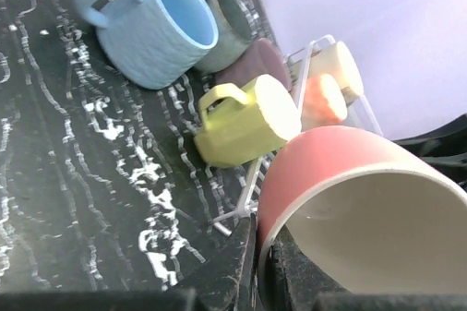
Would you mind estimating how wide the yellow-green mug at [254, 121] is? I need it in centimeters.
8.9 cm
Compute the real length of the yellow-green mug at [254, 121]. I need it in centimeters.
12.9 cm
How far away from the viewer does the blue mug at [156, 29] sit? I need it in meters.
0.345 m
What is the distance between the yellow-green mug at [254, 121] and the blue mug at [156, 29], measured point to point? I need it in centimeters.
13.0 cm
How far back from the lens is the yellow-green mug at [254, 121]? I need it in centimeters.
38.4 cm
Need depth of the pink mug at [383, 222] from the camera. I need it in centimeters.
17.3 cm
